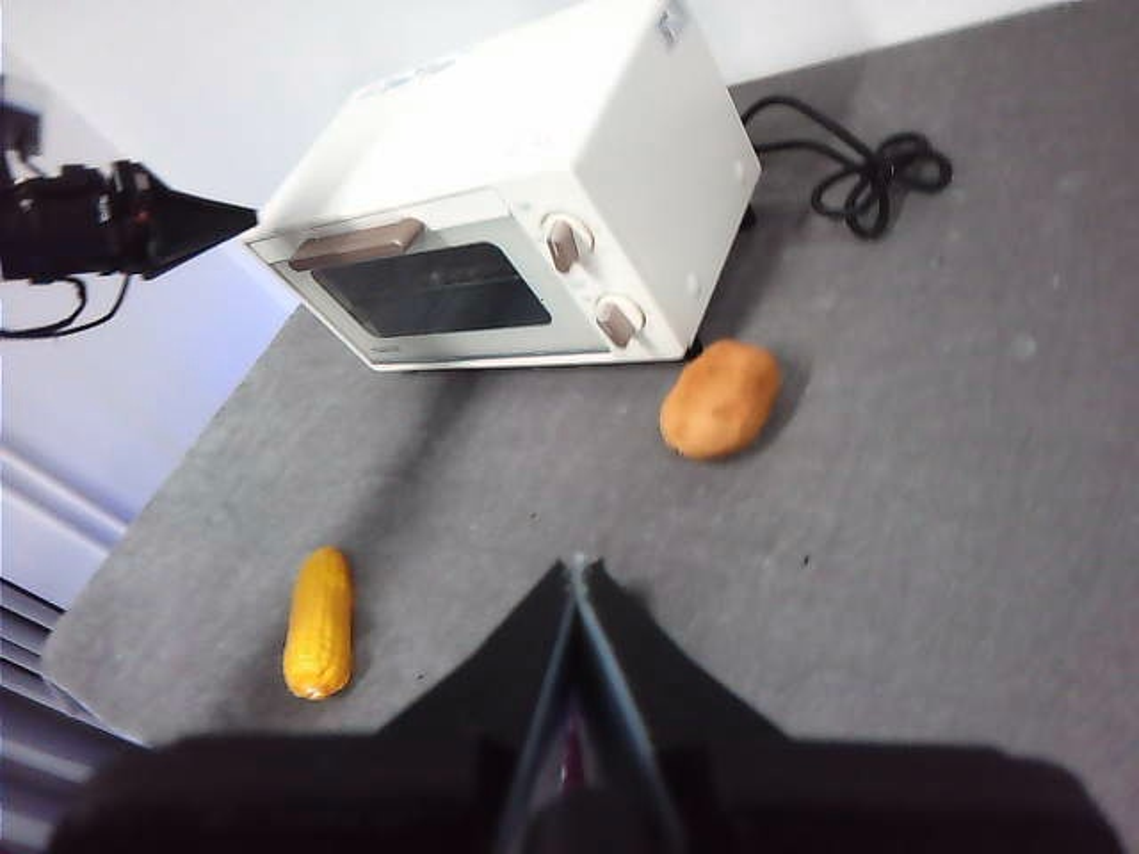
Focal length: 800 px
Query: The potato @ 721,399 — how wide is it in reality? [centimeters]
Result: Roughly 6.2cm
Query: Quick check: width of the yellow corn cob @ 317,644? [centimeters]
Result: Roughly 4.3cm
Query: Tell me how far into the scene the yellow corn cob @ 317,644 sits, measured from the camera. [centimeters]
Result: Roughly 58.0cm
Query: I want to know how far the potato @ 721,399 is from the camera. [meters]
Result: Roughly 0.506m
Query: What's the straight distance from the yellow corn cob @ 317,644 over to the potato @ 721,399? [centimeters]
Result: Roughly 33.7cm
